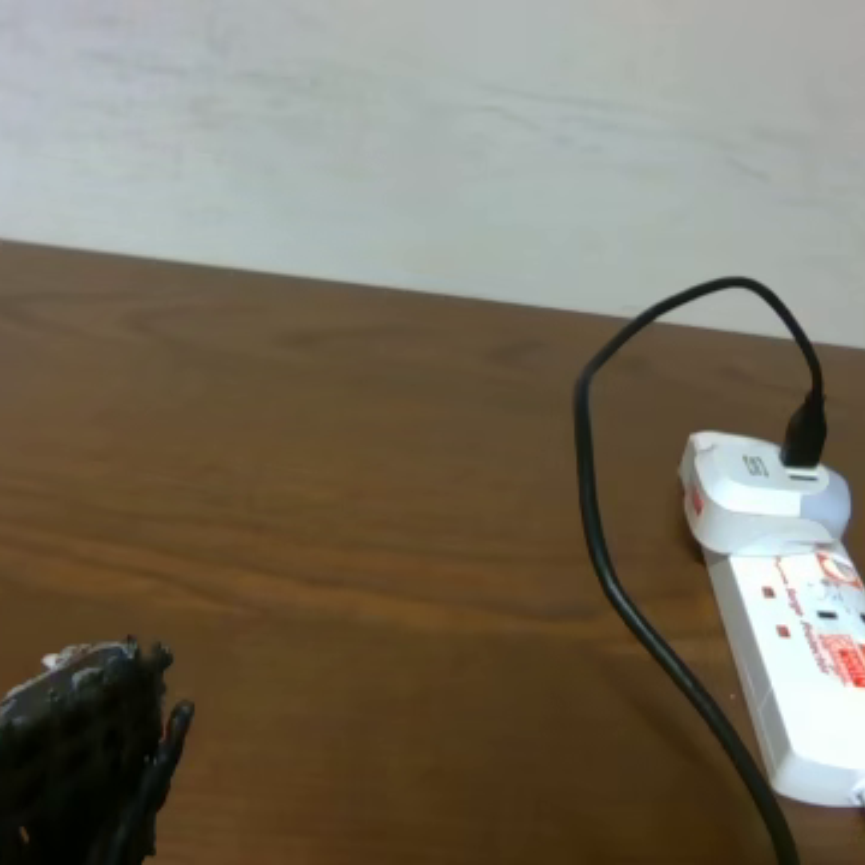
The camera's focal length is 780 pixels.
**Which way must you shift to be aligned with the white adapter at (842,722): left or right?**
Right.

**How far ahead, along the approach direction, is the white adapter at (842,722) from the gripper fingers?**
13.4 centimetres.

